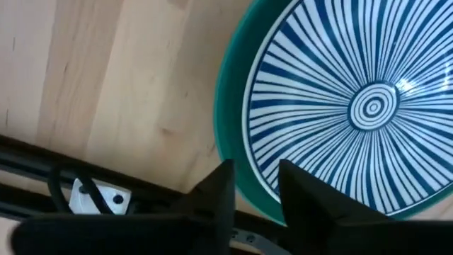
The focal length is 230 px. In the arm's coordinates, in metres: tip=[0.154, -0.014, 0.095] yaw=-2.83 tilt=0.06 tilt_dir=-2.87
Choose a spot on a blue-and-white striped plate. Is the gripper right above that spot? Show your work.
Blue-and-white striped plate: pixel (348, 109)
Where the gripper would land: (236, 125)
Gap right in the image ≈ 0.096 m
Gap up in the image ≈ 0.006 m
Image right, in the arm's axes = (cos(yaw), sin(yaw)) = (cos(-2.83), sin(-2.83)) = (-0.952, -0.307)
Image up, in the arm's axes = (-sin(yaw), cos(yaw)) = (0.307, -0.952)
Move = gap right × image right + gap up × image up = 0.096 × (-0.952, -0.307) + 0.006 × (0.307, -0.952) = (-0.090, -0.035) m
Goal = tip + move = (0.154, -0.014) + (-0.090, -0.035) = (0.064, -0.049) m
Length of the move = √((-0.090)² + (-0.035)²) = 0.097 m
Lined up (within 0.02 m)? 0.097 ≥ 0.02, so no
